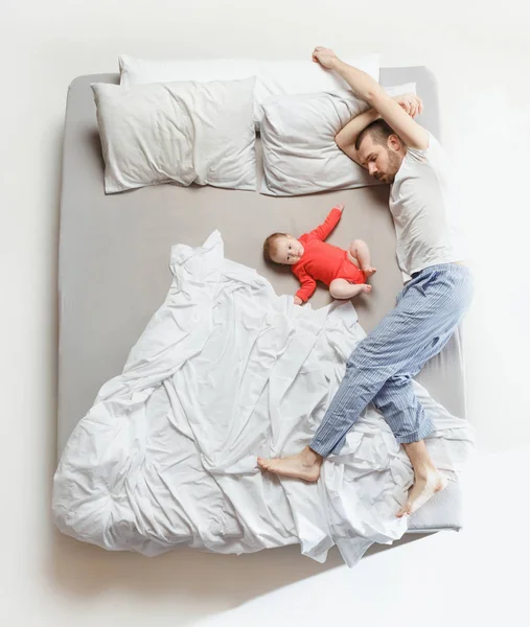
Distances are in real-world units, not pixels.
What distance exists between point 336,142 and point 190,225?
1.74 feet

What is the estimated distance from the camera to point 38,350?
6.88 feet

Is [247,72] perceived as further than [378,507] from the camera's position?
Yes

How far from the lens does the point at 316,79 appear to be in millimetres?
2082

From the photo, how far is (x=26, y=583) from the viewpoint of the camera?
1.93 meters

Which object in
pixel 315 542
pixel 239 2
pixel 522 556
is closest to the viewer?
pixel 315 542

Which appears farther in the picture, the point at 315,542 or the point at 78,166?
the point at 78,166

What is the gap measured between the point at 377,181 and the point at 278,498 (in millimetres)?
1026

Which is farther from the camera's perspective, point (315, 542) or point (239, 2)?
point (239, 2)

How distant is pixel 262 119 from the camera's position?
2.06 metres

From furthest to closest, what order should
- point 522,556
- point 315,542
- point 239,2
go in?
point 239,2
point 522,556
point 315,542

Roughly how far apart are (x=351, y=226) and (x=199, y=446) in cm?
83

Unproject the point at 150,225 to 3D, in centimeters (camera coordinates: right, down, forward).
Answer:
(-36, -28, 201)

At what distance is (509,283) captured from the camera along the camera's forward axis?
7.39 feet

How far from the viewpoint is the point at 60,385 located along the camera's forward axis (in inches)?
74.3

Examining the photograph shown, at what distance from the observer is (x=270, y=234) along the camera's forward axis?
6.62ft

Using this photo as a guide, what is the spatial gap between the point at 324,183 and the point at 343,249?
225 millimetres

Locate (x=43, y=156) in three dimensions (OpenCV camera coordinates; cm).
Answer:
(-78, -55, 227)

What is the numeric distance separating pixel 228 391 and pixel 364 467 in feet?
1.41

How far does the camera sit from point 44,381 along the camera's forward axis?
2.07m

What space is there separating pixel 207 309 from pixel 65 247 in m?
0.48

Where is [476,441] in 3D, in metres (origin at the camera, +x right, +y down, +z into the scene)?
(0.70, 0.42, 2.14)

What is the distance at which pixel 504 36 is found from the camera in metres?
2.48
